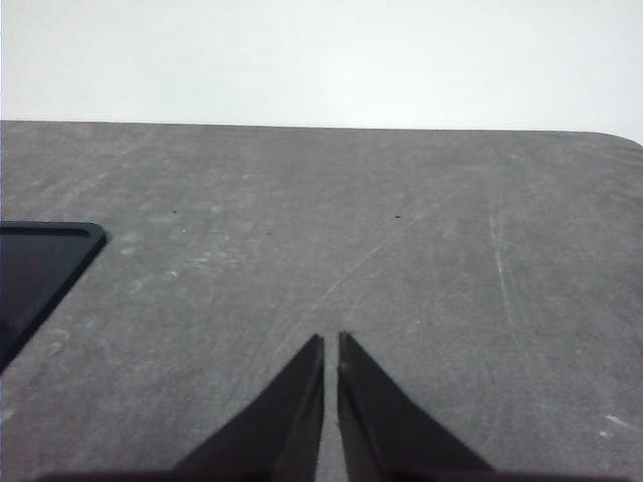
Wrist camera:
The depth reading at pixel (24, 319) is 30.9 cm.
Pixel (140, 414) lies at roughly 25.5 cm from the camera.
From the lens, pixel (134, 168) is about 55.3 cm away.
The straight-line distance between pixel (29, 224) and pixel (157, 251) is 12.8 cm.
